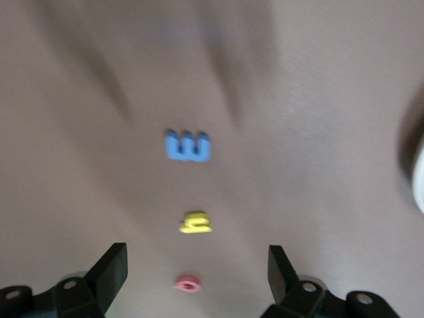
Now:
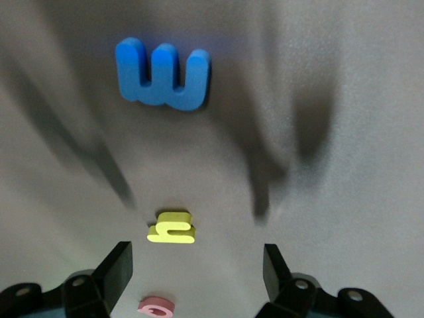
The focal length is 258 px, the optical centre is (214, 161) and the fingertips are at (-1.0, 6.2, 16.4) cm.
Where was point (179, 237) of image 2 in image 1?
[202, 228]
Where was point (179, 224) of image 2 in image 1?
[201, 220]
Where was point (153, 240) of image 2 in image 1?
[185, 232]
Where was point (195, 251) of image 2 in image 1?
[214, 237]
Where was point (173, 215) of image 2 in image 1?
[195, 215]
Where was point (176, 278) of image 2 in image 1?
[201, 258]
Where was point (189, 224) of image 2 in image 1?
[207, 220]
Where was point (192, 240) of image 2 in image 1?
[211, 230]
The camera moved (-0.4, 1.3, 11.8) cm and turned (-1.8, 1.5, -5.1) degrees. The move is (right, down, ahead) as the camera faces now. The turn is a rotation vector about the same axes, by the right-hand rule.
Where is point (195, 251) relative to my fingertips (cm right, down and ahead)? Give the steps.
Match in image 1: (214, 237)
Lens distortion: small
Without the rotation = (214, 237) rotated by (1.8, -1.5, 5.1) degrees = (201, 228)
Shift in y = 228 − 251 = -23 px
Pixels from centre = 228 − 161 = 67 px
Depth = (focal length × move down − pixels from centre × move ahead) / shift = (258 × 1.3 − 67 × 11.8) / (-23) = (335.4 − 790.6) / (-23) = -455.2 / (-23) = 19.8 cm
Right of the camera = (x − centre x) × depth / focal length = (195 − 214) × 19.8 / 258 = -1.5 cm
Down from the camera = (y − centre y) × depth / focal length = (251 − 161) × 19.8 / 258 = 6.9 cm
Offset = (right, down, depth) − fingertips = (-1.5, 6.9, 19.8) − (-1.0, 6.2, 16.4) = (-0.5, 0.7, 3.4) cm
Would closing now pinch that exact spot? no
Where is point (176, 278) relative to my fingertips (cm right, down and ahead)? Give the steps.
Match in image 1: (201, 258)
Lens distortion: small
Without the rotation = (201, 258) rotated by (1.8, -1.5, 5.1) degrees = (186, 247)
Shift in y = 247 − 278 = -31 px
Pixels from centre = 247 − 161 = 86 px
Depth = (focal length × move down − pixels from centre × move ahead) / shift = (258 × 1.3 − 86 × 11.8) / (-31) = (335.4 − 1014.8) / (-31) = -679.4 / (-31) = 21.9 cm
Right of the camera = (x − centre x) × depth / focal length = (176 − 214) × 21.9 / 258 = -3.2 cm
Down from the camera = (y − centre y) × depth / focal length = (278 − 161) × 21.9 / 258 = 9.9 cm
Offset = (right, down, depth) − fingertips = (-3.2, 9.9, 21.9) − (-1.0, 6.2, 16.4) = (-2.2, 3.7, 5.5) cm
Would closing now pinch that exact spot? no
